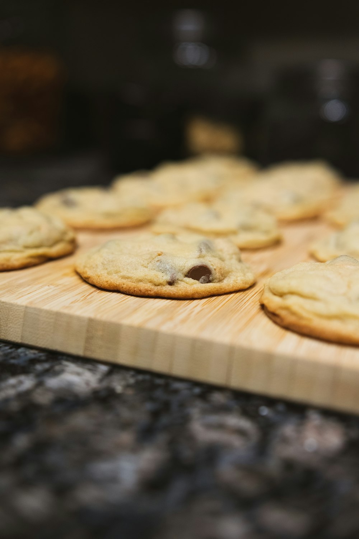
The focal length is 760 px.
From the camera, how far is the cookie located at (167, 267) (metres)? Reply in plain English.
The cookie located at (167, 267) has a depth from the camera of 0.311m.
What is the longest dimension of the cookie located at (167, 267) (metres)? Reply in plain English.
Taking its longest dimension, the cookie located at (167, 267) measures about 0.073m.
